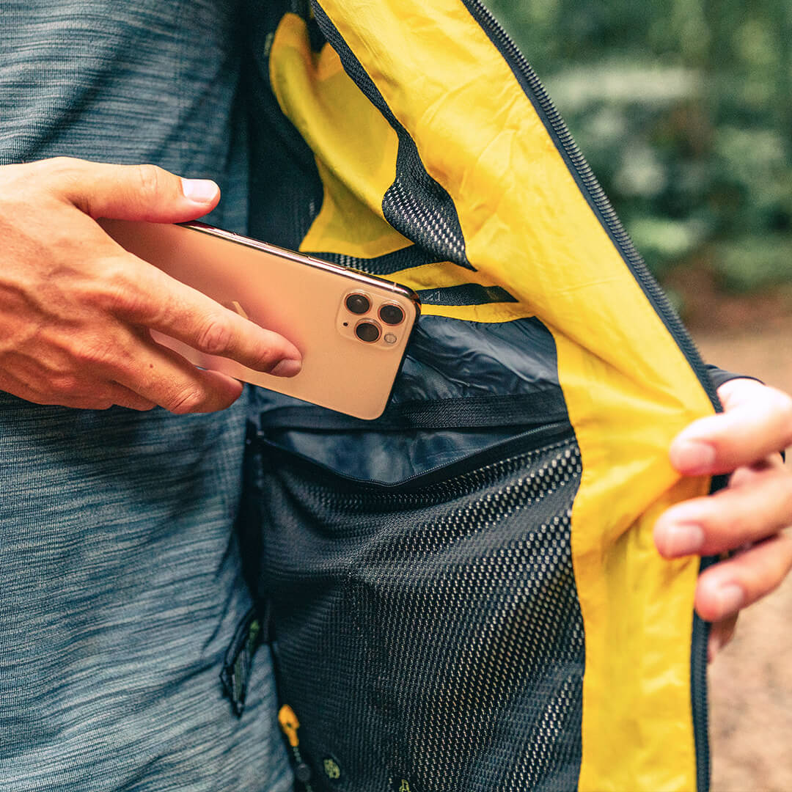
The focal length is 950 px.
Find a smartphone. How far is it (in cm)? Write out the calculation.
Pixel: (290, 307)
Edge pixels: (102, 219), (399, 367)
Span in pixels = sqrt((399 - 102)^2 + (367 - 219)^2) = 332 px
Real span ≈ 16.0 cm
Distance = focal length * real span / span in pixels = 950 * 16.0 / 332 = 45.8 cm
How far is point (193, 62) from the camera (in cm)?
49.9
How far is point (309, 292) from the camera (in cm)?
45.7
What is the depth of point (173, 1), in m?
0.486
